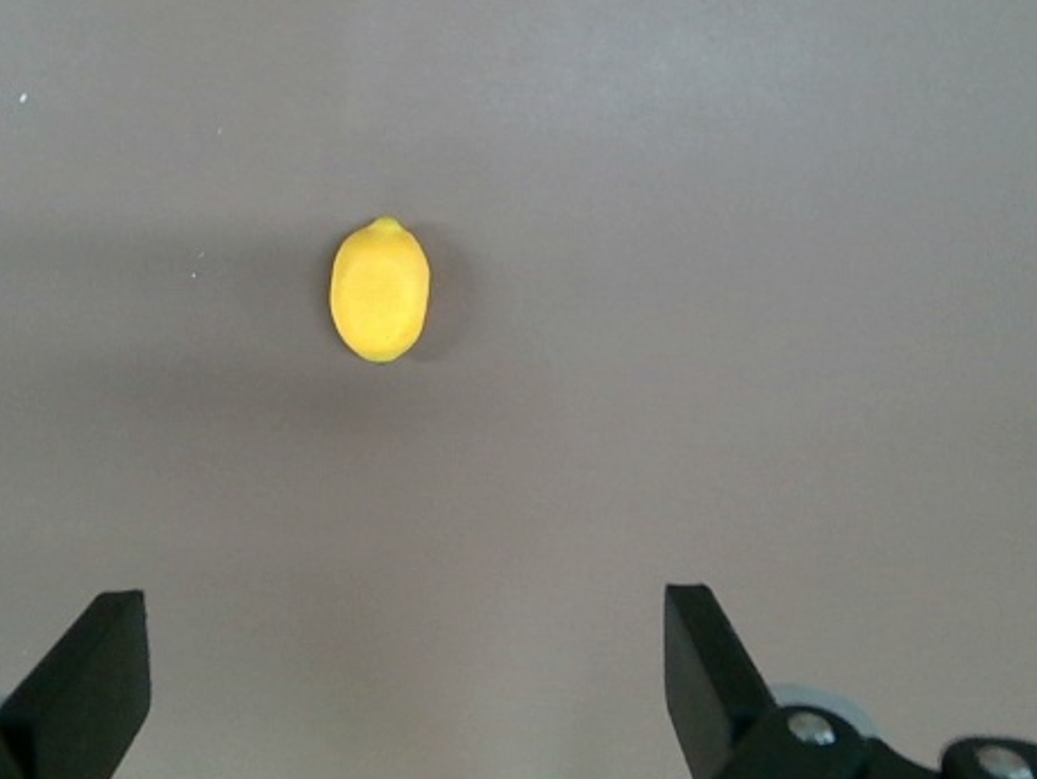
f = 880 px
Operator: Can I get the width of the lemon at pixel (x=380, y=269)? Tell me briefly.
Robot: Just about 0.059 meters.
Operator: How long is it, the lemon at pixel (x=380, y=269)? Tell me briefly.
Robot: Looks like 0.089 meters.
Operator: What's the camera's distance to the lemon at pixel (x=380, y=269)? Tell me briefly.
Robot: Close to 0.535 meters.
